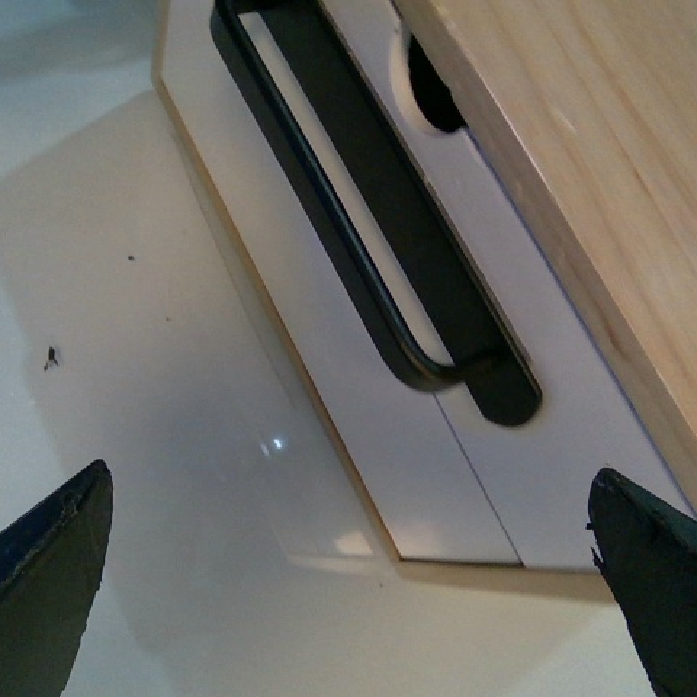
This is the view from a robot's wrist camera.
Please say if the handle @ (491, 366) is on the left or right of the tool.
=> Right, I think.
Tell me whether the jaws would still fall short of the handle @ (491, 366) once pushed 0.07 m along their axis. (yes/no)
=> Yes
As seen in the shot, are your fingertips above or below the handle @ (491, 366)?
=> In the shot, the fingertips are below the handle @ (491, 366).
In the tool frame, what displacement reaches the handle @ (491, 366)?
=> Move 0.052 m to the right, 0.026 m down and 0.083 m forward.
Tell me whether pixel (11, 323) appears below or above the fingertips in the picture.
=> Pixel (11, 323) appears above the fingertips in the picture.
